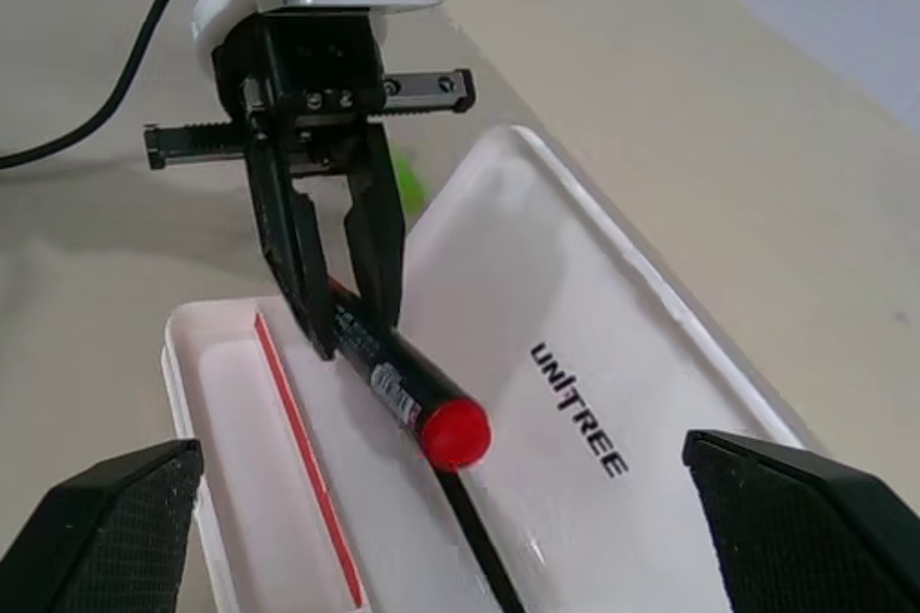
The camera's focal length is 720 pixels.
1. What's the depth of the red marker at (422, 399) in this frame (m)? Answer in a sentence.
The z-distance from the camera to the red marker at (422, 399) is 0.213m.
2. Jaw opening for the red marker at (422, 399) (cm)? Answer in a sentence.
A gripper closing on the red marker at (422, 399) needs an opening of about 1.9cm.
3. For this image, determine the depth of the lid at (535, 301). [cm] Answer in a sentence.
The lid at (535, 301) is at a depth of 25.4cm.
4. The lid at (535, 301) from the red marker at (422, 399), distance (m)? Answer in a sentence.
The distance from the lid at (535, 301) to the red marker at (422, 399) is 0.068m.
